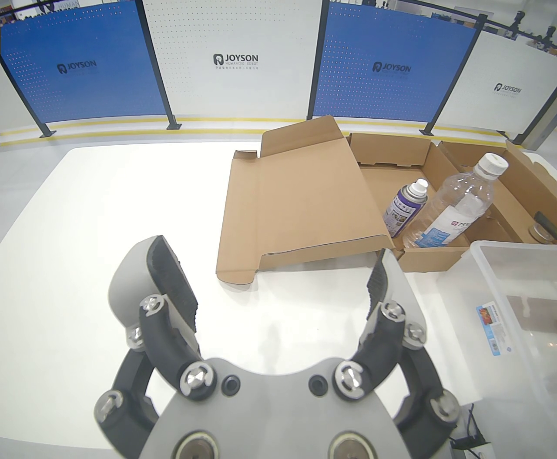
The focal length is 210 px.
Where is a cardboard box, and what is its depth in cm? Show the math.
Position in the image: (298, 203)
Opposite edges: (223, 215), (363, 180)
Size in the image = sqrt((363 - 223)^2 + (215 - 180)^2) = 144 px
Physical size ≈ 26.7 cm
Distance from the camera = focal length * physical size / size in the image = 210 * 26.7 / 144 = 38.9 cm
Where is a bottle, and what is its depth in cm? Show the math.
Position in the image: (464, 196)
Opposite edges: (438, 190), (475, 219)
Size in the image = sqrt((475 - 438)^2 + (219 - 190)^2) = 47 px
Physical size ≈ 6.3 cm
Distance from the camera = focal length * physical size / size in the image = 210 * 6.3 / 47 = 28.1 cm
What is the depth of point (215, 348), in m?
0.268
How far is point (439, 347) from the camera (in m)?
0.276
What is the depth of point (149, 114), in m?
2.100
